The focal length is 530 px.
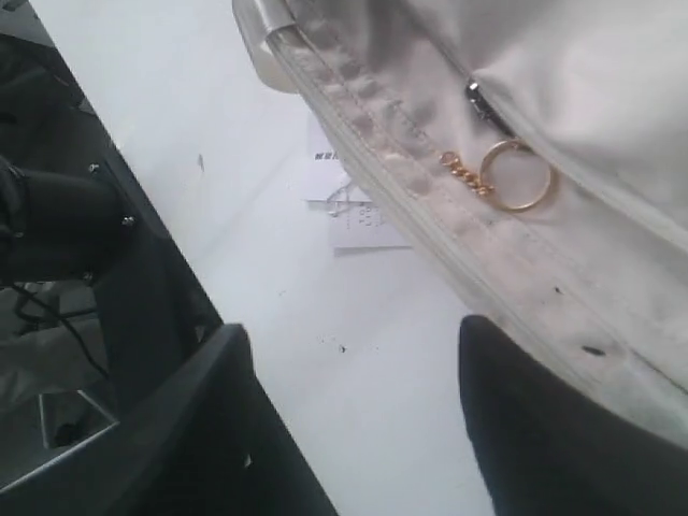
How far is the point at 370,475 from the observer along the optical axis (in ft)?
1.177

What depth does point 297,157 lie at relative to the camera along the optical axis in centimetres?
42.5

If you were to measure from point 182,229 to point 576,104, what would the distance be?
363 millimetres

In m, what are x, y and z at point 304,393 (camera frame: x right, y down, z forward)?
(-0.028, 0.119, 0.393)

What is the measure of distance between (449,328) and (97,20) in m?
0.512

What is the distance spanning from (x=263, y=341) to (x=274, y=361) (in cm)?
1.9

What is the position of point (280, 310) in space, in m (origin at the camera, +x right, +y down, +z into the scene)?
(-0.049, 0.060, 0.414)

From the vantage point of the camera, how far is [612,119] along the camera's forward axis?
0.197 m

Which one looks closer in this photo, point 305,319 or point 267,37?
point 267,37

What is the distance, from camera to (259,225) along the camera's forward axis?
17.12 inches

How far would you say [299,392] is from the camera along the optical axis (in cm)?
39.5

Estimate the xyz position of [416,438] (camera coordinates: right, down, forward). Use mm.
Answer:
(48, 133, 346)

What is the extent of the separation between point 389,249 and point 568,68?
7.36 inches

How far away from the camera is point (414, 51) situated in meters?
0.263

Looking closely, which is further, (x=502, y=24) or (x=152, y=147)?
(x=152, y=147)

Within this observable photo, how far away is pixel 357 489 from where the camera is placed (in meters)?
0.362

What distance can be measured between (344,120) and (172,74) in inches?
12.66

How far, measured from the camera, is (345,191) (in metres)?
0.398

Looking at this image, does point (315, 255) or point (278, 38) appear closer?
point (278, 38)

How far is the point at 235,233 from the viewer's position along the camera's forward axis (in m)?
0.446

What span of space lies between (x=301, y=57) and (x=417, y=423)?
23.7 cm
